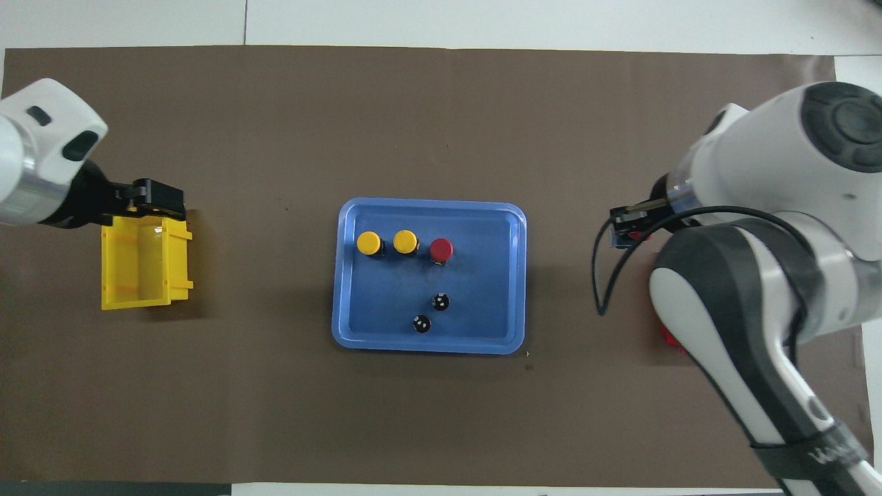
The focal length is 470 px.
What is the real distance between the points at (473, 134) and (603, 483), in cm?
66.0
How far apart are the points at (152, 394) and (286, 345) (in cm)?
24.0
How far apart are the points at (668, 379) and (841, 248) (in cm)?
57.8
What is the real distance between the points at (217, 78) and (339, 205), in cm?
33.8
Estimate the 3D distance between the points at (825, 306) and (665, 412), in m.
0.573
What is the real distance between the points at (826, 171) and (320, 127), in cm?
76.8
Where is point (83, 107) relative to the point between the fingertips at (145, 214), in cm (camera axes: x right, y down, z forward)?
6.0, -7.9, -18.0
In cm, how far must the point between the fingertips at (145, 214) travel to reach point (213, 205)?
28.8
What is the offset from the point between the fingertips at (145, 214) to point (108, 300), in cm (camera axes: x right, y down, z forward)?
-17.9, 12.7, 19.0
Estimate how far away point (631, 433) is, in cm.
81.6
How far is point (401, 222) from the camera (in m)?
0.859
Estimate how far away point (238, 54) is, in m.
0.891
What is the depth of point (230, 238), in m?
0.850
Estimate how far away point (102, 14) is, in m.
0.919
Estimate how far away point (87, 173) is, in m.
0.446
